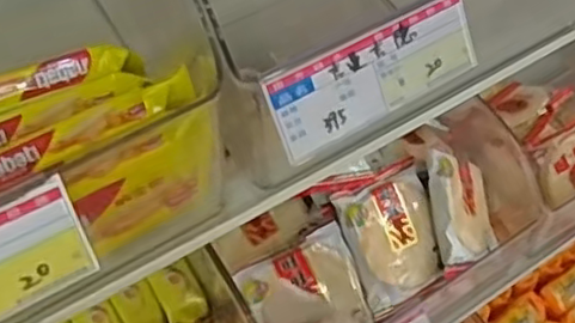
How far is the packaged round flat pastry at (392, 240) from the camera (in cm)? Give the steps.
Edges: (371, 183), (412, 296)
Real size ≈ 9.2 cm
Size in pixels = sqrt((412 - 371)^2 + (296 - 183)^2) = 120 px
Focal length ≈ 770 px
Distance = focal length * real size / size in pixels = 770 * 9.2 / 120 = 59.0 cm
